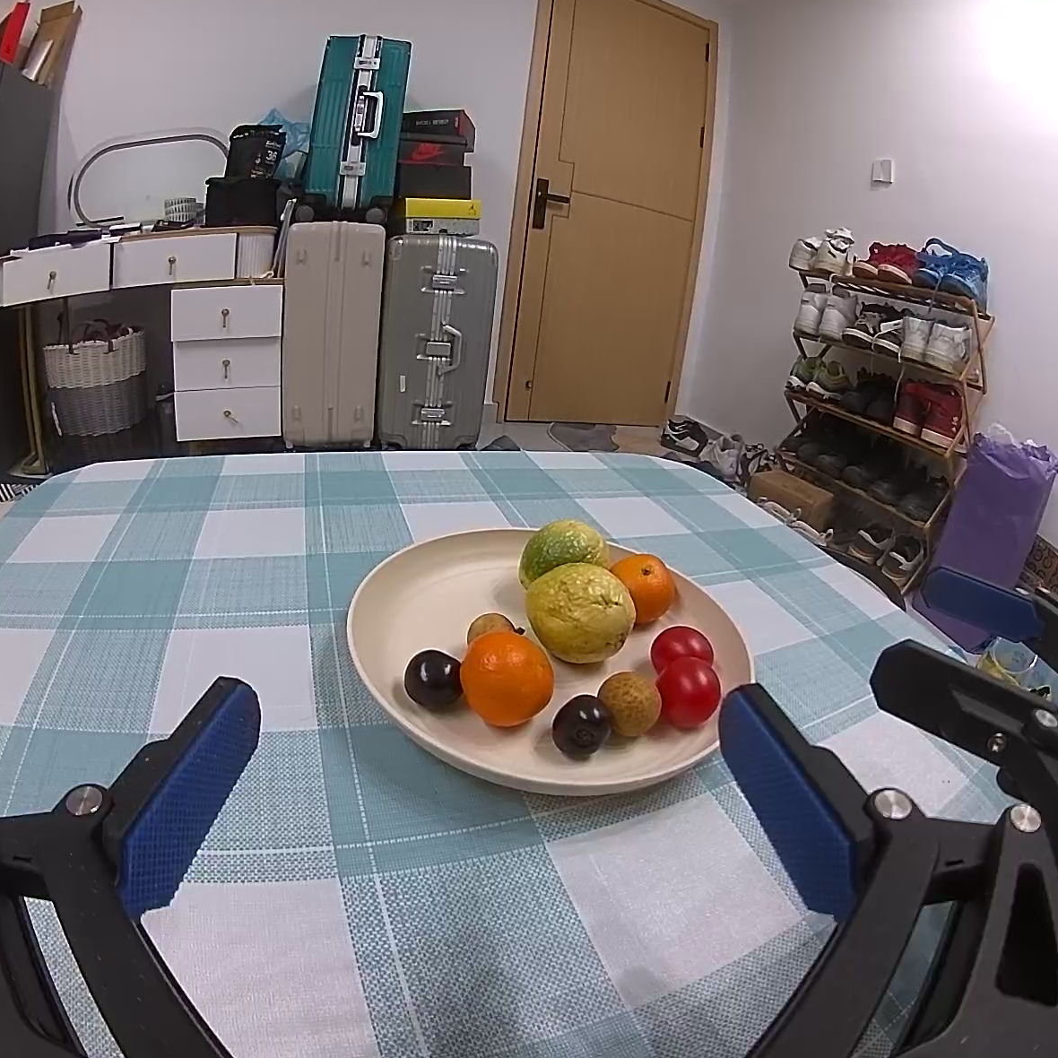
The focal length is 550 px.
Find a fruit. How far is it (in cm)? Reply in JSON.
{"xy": [580, 606], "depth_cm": 24.6}
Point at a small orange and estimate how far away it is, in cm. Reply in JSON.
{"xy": [505, 672], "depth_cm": 20.9}
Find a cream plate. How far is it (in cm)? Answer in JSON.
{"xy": [425, 594], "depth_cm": 30.1}
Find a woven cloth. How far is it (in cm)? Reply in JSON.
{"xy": [376, 923], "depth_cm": 14.0}
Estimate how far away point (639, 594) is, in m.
0.289
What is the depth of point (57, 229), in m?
1.351
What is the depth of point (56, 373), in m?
1.261
